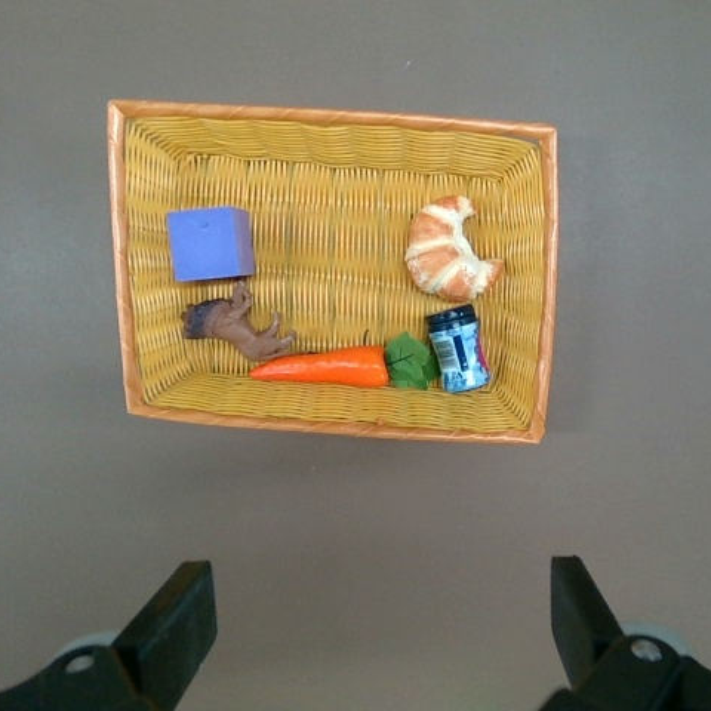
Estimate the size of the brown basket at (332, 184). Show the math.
True size ≈ 39.7 cm
Opposite edges: (116, 262), (554, 283)
Size in pixels = √((554 − 116)² + (283 − 262)²) = 439 px
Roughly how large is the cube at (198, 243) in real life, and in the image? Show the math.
True size ≈ 7.1 cm
Opposite edges: (171, 246), (250, 239)
Size in pixels = √((250 − 171)² + (246 − 239)²) = 79 px
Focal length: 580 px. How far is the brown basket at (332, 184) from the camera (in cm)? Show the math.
Distance = focal length × true size ÷ size in pixels = 580 × 39.7 ÷ 439 = 52.5 cm
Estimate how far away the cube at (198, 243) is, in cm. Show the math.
Distance = focal length × true size ÷ size in pixels = 580 × 7.1 ÷ 79 = 52.1 cm
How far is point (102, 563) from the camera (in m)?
0.627
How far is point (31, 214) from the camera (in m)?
0.575
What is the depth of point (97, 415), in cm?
60.5
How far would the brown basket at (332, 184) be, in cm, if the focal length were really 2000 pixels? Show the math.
Distance = focal length × true size ÷ size in pixels = 2000 × 39.7 ÷ 439 = 180.9 cm
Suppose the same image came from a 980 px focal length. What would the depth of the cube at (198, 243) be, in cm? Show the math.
Distance = focal length × true size ÷ size in pixels = 980 × 7.1 ÷ 79 = 88.1 cm
